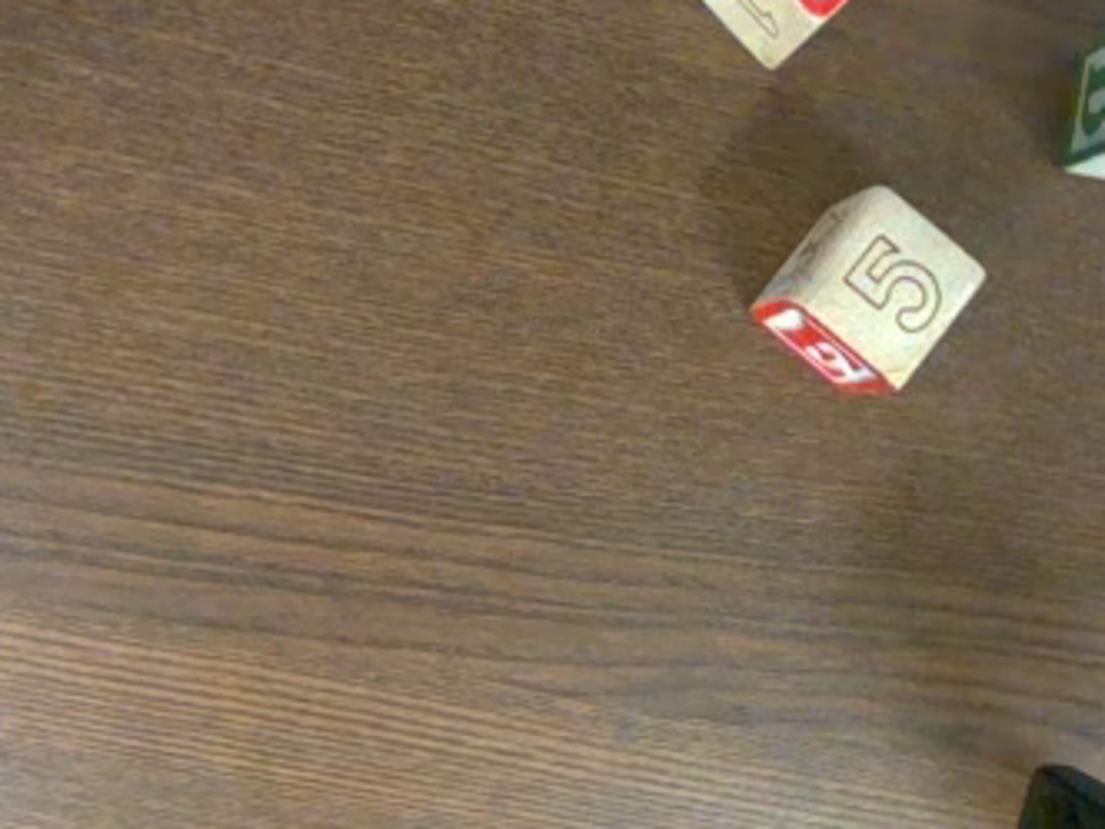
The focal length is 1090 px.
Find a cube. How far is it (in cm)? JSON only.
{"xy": [877, 281], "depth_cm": 21.7}
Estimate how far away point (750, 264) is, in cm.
24.6
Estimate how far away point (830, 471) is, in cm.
24.9
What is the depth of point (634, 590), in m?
0.246
